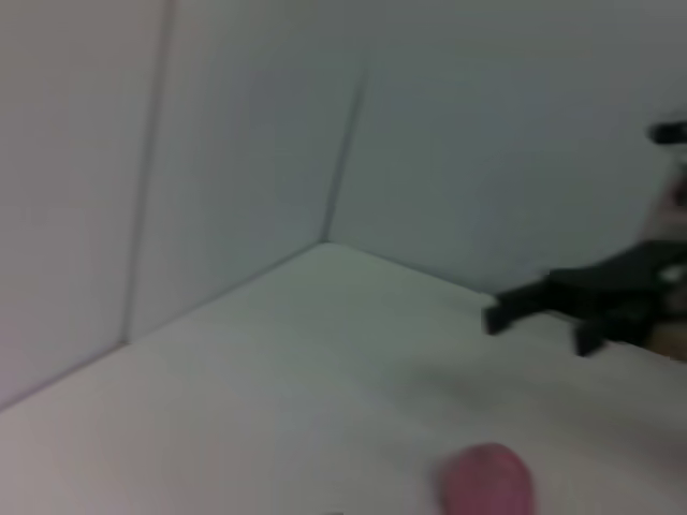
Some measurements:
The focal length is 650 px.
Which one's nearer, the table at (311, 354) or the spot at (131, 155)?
the spot at (131, 155)
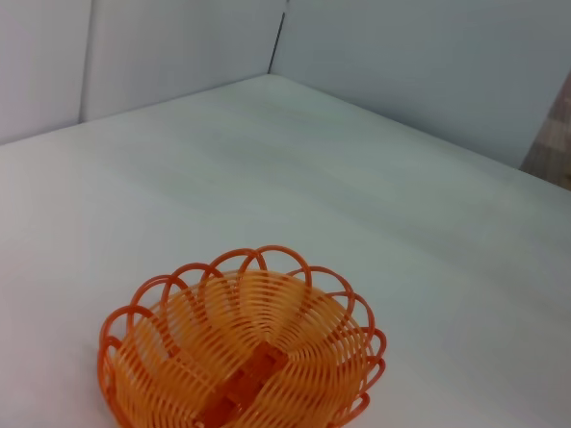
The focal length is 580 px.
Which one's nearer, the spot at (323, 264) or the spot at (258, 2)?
the spot at (323, 264)
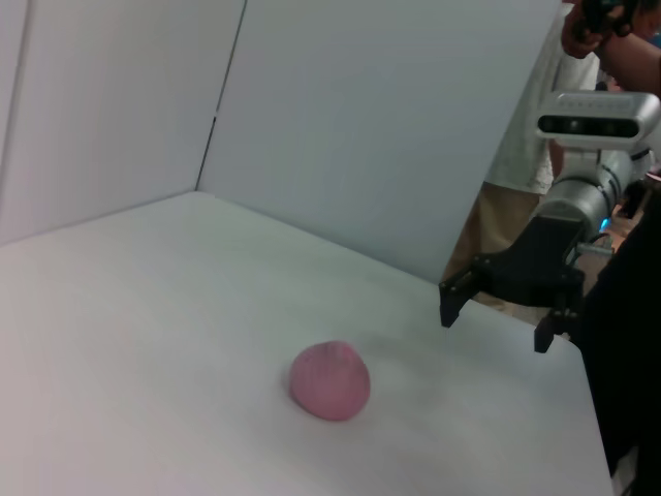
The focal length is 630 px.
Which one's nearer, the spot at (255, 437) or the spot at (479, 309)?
the spot at (255, 437)
